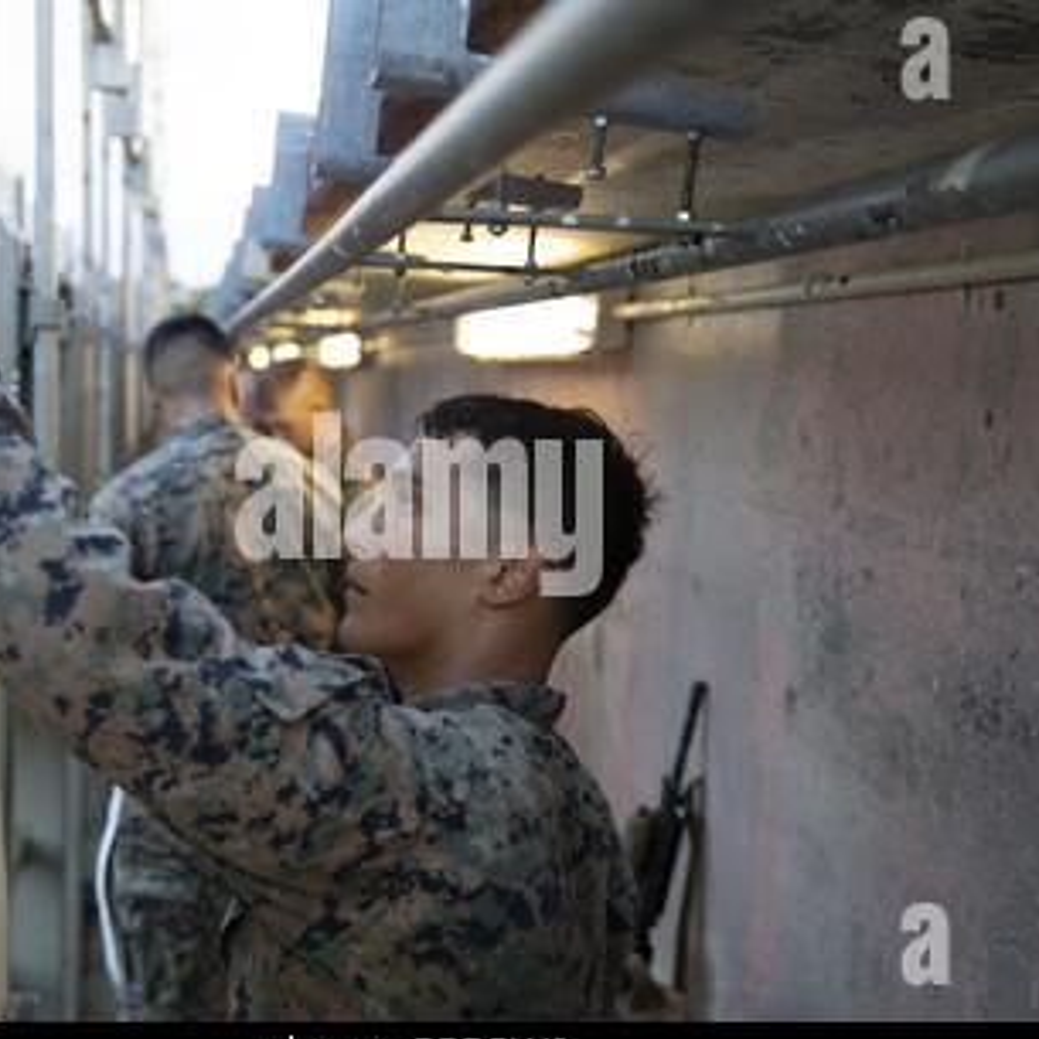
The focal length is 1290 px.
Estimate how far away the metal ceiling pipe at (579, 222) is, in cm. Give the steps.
Opposite edges: (432, 214), (732, 229)
Physical size ≈ 27.7 cm
Size in pixels = sqrt((732 - 432)^2 + (229 - 214)^2) = 300 px
Depth = focal length * physical size / size in pixels = 1290 * 27.7 / 300 = 119.1 cm
